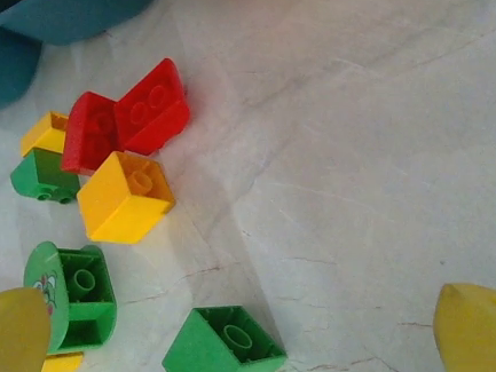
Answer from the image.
A speaker who always confuses left and right asks for 'the left one' of the yellow lego at (127, 196) and the green plastic brick at (38, 177) in this picture. Which do they actually want, the green plastic brick at (38, 177) or the yellow lego at (127, 196)? The yellow lego
In the camera image, which way does the gripper travel when it goes straight from the yellow lego at (127, 196) over to the green lego at (221, 349): right or left? Right
If a hook dragged the red lego at (152, 112) horizontally until it lined up with the picture's centre, would it move left or right? Right
To put the green plastic brick at (38, 177) on the opposite side of the green lego at (221, 349) in the camera's view, should it be moved left or right? Right
